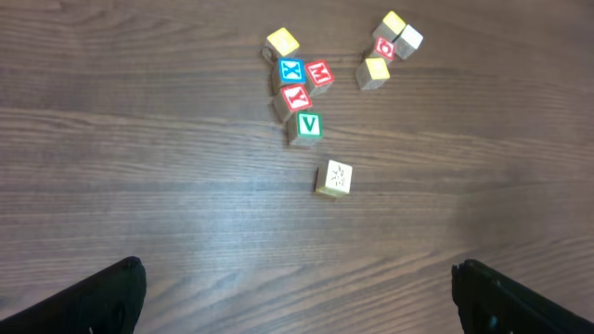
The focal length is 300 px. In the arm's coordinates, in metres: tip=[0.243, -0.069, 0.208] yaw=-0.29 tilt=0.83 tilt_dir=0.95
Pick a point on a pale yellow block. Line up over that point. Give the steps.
Pale yellow block: at (281, 38)
Where the gripper would land: (218, 268)
Gap right in the picture ~ 0.044 m
Gap up in the picture ~ 0.255 m
Picture right, in the arm's axes = (cos(yaw), sin(yaw)) = (cos(-0.29), sin(-0.29)) = (0.958, -0.286)
Picture up, in the arm's axes = (-sin(yaw), cos(yaw)) = (0.286, 0.958)
Move = gap right * picture right + gap up * picture up = 0.044 * (0.958, -0.286) + 0.255 * (0.286, 0.958) = (0.115, 0.232) m
New position = tip + move = (0.243, -0.069) + (0.115, 0.232) = (0.358, 0.163) m
Distance to move = sqrt(0.115**2 + 0.232**2) = 0.259 m
Lined up before moving (within 0.02 m)? 0.259 >= 0.02, so no
